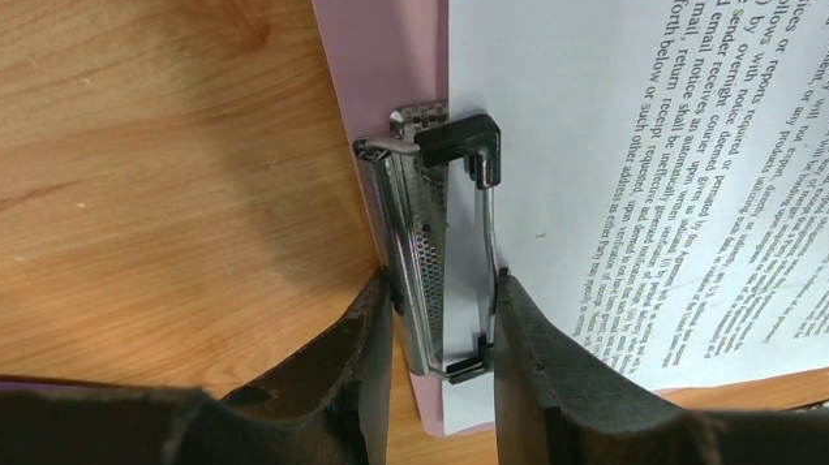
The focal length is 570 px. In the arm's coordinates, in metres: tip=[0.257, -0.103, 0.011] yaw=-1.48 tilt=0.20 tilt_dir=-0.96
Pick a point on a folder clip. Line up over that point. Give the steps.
Folder clip: at (406, 159)
Spot straight below the gripper: (446, 283)
Error right in the picture: about -0.010 m
Error up in the picture: about 0.047 m
Picture right, in the arm's axes = (cos(yaw), sin(yaw)) = (cos(-1.48), sin(-1.48)) = (0.091, -0.996)
Picture up, in the arm's axes = (-sin(yaw), cos(yaw)) = (0.996, 0.091)
Move = error right * picture right + error up * picture up = -0.010 * (0.091, -0.996) + 0.047 * (0.996, 0.091) = (0.046, 0.014) m
Goal = tip + move = (0.257, -0.103) + (0.046, 0.014) = (0.303, -0.089) m
Length of the move = sqrt(0.046^2 + 0.014^2) = 0.048 m
Lined up before the move (within 0.02 m)? 0.048 >= 0.02, so no
